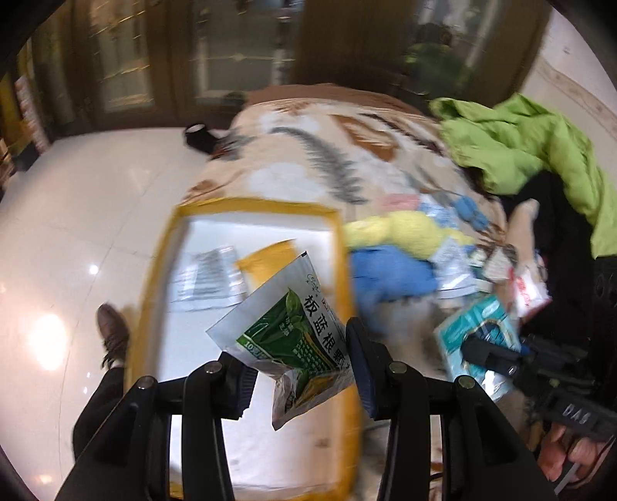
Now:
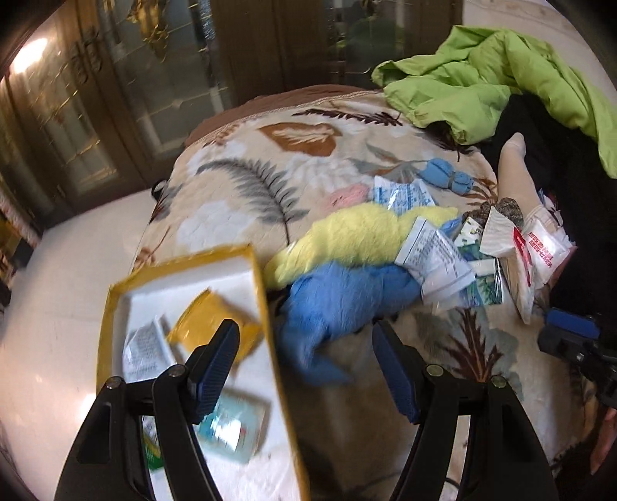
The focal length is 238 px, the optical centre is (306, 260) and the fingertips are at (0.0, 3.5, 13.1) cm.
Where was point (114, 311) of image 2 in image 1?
[173, 229]
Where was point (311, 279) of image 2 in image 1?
[377, 252]
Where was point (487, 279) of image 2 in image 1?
[482, 294]
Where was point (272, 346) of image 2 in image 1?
[346, 292]
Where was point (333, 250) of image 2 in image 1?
[397, 237]
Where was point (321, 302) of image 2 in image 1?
[384, 270]
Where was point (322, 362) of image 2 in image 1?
[375, 313]
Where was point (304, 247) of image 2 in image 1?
[374, 228]
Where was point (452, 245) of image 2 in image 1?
[466, 262]
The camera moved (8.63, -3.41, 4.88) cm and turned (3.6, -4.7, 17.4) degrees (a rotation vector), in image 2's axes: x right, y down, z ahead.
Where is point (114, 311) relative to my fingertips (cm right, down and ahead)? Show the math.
Match in image 1: (173, 229)
Lens distortion: too large to triangulate
Depth ≈ 19.7 cm
Right of the camera ≈ -21.5 cm
Down from the camera ≈ 5.6 cm
Offset = (right, down, depth) - fingertips = (-21.5, 5.6, 19.7) - (0.0, 3.5, 13.1) = (-21.5, 2.1, 6.6) cm
Between the fingers? no
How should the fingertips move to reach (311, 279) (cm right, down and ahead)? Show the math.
Match in image 1: (377, 252)
Lens distortion: small
Without the rotation = (377, 252) rotated by (-3.6, 4.7, -17.4) degrees = (395, 242)
Shift in x = 395 - 311 = 84 px
Pixels from centre = 395 - 306 = 89 px
Depth = (focal length × move right - pixels from centre × move ahead) / shift = (238 × 8.63 - 89 × 4.88) / 84 = (2053.94 - 434.32) / 84 = 1619.62 / 84 = 19.3 cm
Right of the camera = (x - centre x) × depth / focal length = (311 - 306) × 19.3 / 238 = 0.4 cm
Down from the camera = (y - centre y) × depth / focal length = (279 - 260) × 19.3 / 238 = 1.5 cm
Offset = (right, down, depth) - fingertips = (0.4, 1.5, 19.3) - (0.0, 3.5, 13.1) = (0.4, -2.0, 6.2) cm
Between the fingers? no
